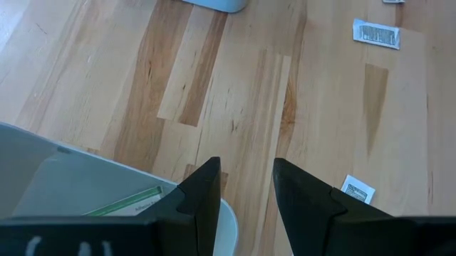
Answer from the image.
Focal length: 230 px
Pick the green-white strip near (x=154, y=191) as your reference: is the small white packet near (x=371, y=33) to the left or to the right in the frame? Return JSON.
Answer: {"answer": "right"}
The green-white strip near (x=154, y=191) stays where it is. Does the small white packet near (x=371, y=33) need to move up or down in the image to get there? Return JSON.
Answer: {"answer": "down"}
